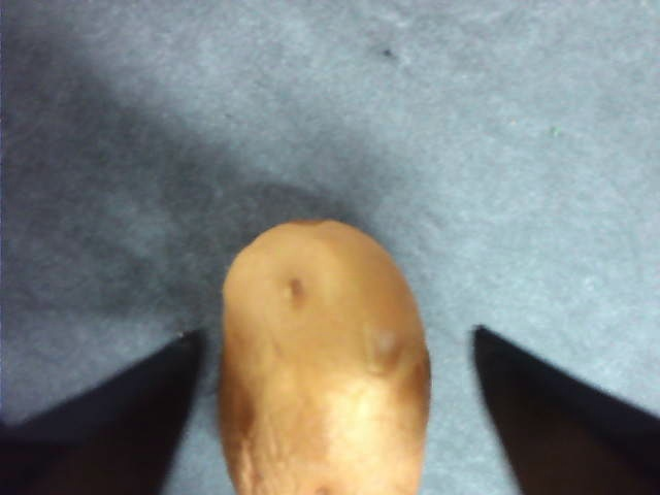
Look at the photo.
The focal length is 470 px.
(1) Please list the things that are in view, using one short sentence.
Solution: A potato, two dark gripper fingers and a grey surface are in view.
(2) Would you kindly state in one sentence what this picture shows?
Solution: The picture shows a close view of an orange-brown potato resting on a mottled grey surface, with a blurred dark gripper finger on either side of it.
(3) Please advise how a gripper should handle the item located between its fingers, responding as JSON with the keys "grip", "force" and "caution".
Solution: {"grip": "close the fingers evenly on both long sides", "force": "gentle but firm", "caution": "the rounded surface may roll or slip, and excessive pressure may bruise it"}
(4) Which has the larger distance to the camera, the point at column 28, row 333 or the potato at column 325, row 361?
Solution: the point at column 28, row 333
